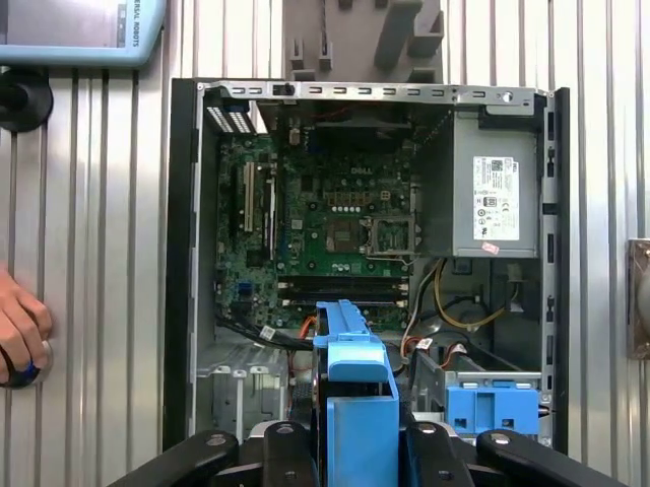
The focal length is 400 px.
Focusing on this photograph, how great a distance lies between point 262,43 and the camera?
1.760 ft

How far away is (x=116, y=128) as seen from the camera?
531 mm

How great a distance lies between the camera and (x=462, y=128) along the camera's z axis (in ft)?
1.226

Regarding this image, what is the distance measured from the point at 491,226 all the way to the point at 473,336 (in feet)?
0.634

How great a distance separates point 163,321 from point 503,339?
1.390 feet

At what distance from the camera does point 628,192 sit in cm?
53.6

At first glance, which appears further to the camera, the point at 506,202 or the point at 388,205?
the point at 388,205

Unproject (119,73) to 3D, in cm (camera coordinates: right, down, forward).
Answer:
(-27.1, -23.3, 53.3)

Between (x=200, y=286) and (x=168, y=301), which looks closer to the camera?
(x=168, y=301)

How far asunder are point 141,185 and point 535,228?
0.468 metres

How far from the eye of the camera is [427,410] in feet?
1.351

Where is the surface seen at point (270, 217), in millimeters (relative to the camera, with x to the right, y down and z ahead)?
(-56, -33, 438)

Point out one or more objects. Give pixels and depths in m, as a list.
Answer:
- green motherboard (325, 213): 0.510 m
- grey power-supply box (495, 203): 0.371 m

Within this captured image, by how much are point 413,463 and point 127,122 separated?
562 mm

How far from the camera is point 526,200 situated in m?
0.371

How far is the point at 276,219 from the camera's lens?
0.445 m

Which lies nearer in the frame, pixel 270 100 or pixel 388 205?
pixel 270 100

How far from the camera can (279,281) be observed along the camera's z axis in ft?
1.613
